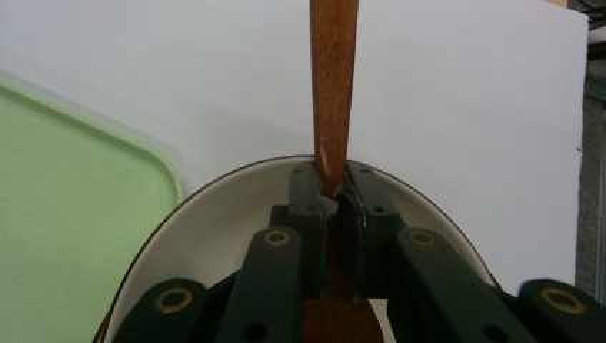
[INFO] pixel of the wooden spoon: (333, 86)
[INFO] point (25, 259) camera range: 6 inches
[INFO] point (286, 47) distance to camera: 8 inches
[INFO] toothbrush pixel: toothbrush not visible
